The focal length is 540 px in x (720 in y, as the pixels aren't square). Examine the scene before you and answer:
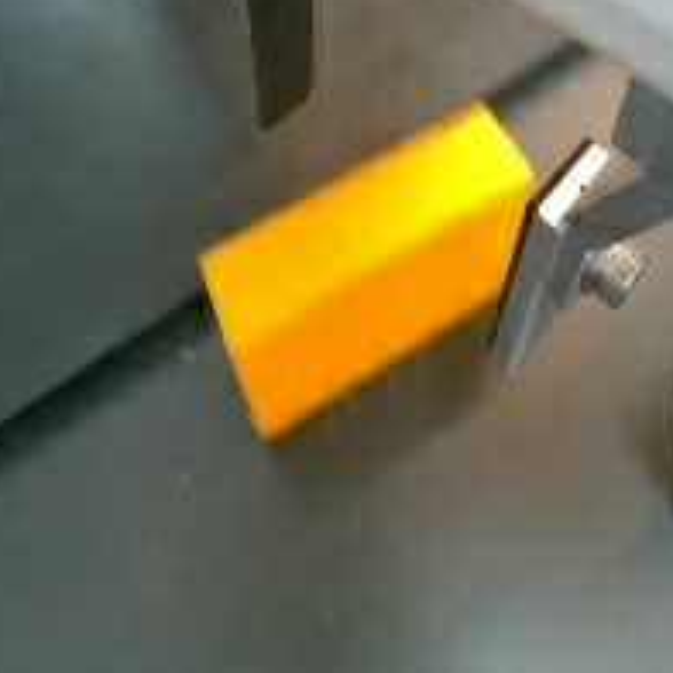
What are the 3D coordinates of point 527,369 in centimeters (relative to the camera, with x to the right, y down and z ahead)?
(6.7, 0.9, 18.8)

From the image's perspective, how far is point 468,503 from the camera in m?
0.171

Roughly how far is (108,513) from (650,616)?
0.169 metres

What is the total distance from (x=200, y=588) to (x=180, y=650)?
0.55 inches

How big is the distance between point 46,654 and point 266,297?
0.344 feet

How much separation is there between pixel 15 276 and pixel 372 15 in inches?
5.89

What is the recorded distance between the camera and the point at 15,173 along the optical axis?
18.0cm

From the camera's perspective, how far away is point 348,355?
0.574 ft

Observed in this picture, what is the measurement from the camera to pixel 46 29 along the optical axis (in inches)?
7.03

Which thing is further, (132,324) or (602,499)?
(132,324)

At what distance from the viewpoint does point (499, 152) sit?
0.166 m

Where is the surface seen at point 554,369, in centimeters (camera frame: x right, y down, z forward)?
(7.7, 0.9, 18.7)

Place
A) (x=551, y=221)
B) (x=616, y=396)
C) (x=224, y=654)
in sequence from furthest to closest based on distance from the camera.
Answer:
(x=616, y=396) → (x=224, y=654) → (x=551, y=221)

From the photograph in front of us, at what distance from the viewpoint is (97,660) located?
162mm

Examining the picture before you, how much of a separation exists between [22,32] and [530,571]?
20.8 centimetres

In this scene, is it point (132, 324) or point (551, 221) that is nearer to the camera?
point (551, 221)

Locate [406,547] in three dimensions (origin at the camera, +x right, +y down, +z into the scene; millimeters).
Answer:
(22, 49, 167)

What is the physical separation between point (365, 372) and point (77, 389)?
0.349 feet

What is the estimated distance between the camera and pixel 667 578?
0.514 ft

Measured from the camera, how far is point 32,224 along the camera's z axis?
0.183 meters

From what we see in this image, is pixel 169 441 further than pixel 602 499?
Yes

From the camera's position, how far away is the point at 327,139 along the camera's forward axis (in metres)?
0.209

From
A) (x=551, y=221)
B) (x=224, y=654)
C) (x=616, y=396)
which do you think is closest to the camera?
(x=551, y=221)
